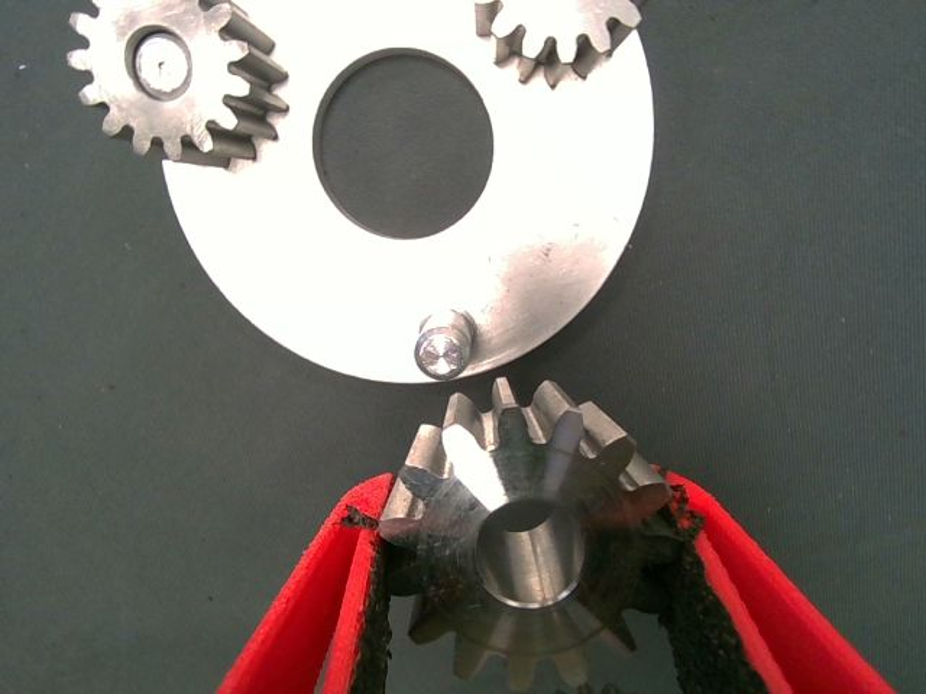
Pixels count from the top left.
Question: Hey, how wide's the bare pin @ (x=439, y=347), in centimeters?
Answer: 1.4 centimeters.

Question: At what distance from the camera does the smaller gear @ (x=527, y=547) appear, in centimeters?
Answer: 8.0 centimeters.

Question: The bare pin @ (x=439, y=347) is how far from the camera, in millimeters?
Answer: 145 millimeters.

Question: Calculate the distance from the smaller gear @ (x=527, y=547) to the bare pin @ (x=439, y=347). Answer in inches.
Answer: 2.9 inches.

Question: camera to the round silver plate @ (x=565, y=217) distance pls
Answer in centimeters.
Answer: 16.0 centimeters.

